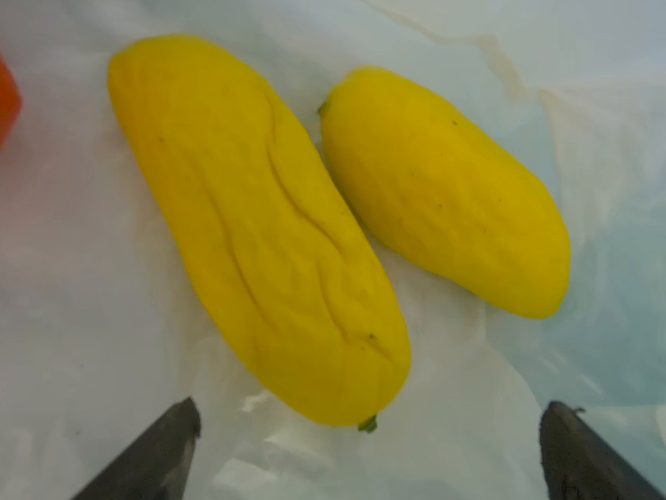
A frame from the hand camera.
If the image's left-right axis were kept as is, which side of the longer fruit seen at (257, 226) would the shorter fruit seen at (442, 190) be on: left or right?
right
Compared with the spot now at the image centre, does the shorter fruit seen at (442, 190) slip out of the picture earlier or later when the camera turns left?
earlier
